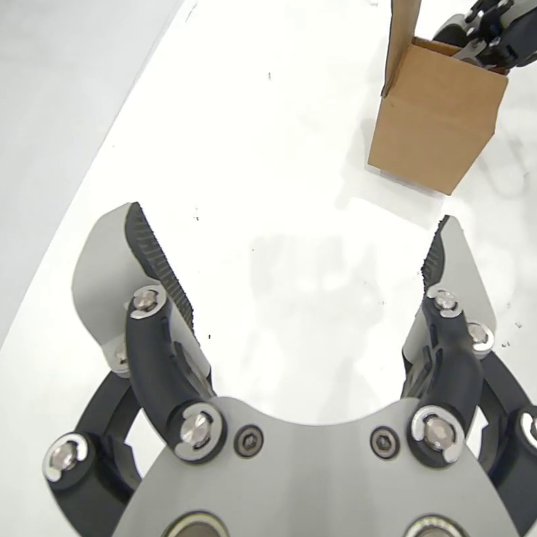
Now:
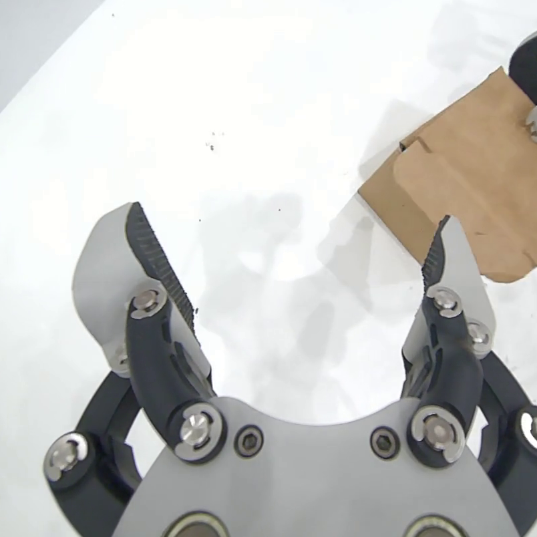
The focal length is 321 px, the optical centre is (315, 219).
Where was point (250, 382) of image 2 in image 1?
[256, 380]
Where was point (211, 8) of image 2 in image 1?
[177, 120]
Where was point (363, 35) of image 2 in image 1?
[288, 103]
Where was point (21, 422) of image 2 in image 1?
hidden
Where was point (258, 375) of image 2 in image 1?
[260, 374]
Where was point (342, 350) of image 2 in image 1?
[320, 343]
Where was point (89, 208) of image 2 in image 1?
hidden
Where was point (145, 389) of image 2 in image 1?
on the gripper
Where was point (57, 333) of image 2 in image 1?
hidden
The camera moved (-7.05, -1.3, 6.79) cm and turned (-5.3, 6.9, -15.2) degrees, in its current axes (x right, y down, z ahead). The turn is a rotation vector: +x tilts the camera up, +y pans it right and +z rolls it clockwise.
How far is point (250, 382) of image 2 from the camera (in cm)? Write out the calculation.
Same point in image 1: (256, 380)
Lens distortion: small
With the camera's turn undone = (256, 380) rotated by (5.3, -6.9, 15.2) degrees = (182, 324)
Parallax in x = 182 - 250 = -68 px
Pixels from centre = 182 - 315 = -133 px
Depth = (focal length × move right - pixels from centre × move ahead) / parallax = (321 × (-7.05) - (-133) × 6.79) / (-68) = (-2263.05 - (-903.07)) / (-68) = -1359.98 / (-68) = 20.0 cm
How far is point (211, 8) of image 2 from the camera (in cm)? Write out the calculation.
Same point in image 1: (177, 120)
Lens distortion: too large to triangulate
Depth by eye ≈ 24.5 cm
